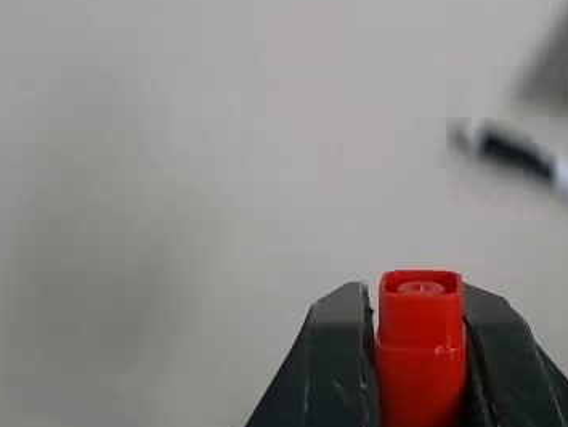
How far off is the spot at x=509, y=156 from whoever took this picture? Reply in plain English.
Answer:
The estimated depth of the spot at x=509, y=156 from the camera is 24.7 cm.
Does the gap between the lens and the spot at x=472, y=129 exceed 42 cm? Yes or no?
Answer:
no
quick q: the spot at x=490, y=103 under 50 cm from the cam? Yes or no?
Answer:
yes
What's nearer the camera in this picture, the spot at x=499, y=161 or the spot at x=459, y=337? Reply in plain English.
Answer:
Comparing the spot at x=499, y=161 with the spot at x=459, y=337, the nearer to the camera is the spot at x=459, y=337.
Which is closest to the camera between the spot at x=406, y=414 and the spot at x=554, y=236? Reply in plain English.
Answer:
Of the spot at x=406, y=414 and the spot at x=554, y=236, the shallower in depth is the spot at x=406, y=414.
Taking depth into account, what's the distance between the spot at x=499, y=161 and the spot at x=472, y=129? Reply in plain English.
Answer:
Going straight from the spot at x=499, y=161 to the spot at x=472, y=129 covers 1.7 cm.
